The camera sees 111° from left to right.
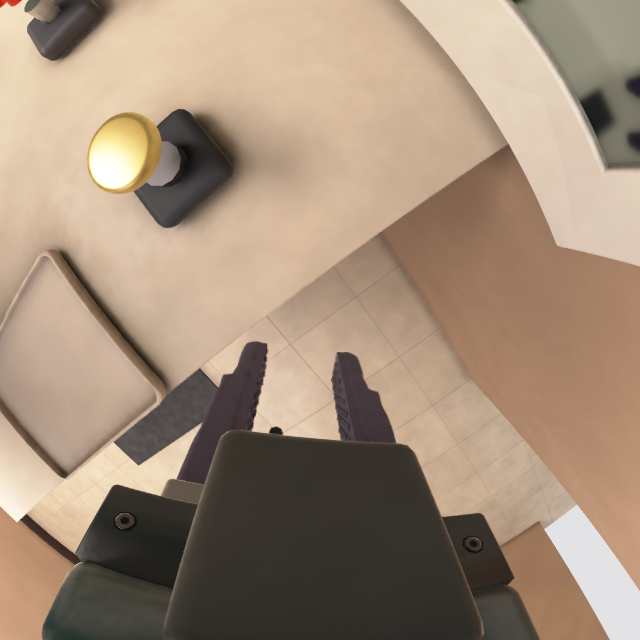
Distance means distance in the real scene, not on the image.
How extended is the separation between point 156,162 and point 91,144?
37mm

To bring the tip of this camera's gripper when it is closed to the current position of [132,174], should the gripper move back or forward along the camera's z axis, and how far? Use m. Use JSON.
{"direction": "back", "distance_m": 0.047}

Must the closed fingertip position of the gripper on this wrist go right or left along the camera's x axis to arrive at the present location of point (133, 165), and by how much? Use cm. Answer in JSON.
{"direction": "left", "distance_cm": 7.3}

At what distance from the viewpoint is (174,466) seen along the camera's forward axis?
139.5cm

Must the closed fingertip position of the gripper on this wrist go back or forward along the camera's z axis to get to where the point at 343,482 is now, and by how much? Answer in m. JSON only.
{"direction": "back", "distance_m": 0.127}

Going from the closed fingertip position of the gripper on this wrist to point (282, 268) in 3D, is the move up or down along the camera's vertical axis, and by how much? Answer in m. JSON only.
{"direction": "up", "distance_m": 0.056}

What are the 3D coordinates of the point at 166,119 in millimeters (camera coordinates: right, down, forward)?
(-97, -126, 165)

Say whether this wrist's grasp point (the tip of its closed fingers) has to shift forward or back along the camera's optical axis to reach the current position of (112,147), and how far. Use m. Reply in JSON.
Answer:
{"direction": "back", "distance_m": 0.052}

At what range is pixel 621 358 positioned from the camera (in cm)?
21.6

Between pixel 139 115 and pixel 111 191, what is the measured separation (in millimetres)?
37

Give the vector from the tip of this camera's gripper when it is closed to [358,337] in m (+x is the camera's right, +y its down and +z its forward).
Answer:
(0.154, 0.044, 1.054)

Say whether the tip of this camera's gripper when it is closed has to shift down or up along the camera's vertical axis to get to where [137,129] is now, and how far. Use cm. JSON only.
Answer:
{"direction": "up", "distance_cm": 10.6}

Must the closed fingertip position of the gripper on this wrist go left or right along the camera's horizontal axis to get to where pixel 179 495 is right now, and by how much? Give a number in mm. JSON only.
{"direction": "left", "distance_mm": 22}

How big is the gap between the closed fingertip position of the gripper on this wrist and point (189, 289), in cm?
10.9

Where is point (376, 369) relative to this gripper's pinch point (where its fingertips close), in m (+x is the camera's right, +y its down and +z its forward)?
(0.231, 0.172, 1.100)

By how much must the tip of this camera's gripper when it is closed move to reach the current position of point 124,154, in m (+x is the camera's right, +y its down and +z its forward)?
(-0.078, -0.096, -0.050)

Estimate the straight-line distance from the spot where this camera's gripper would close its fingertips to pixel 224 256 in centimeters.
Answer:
9.8

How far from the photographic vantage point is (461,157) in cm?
20.0

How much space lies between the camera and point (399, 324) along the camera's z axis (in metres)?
1.212
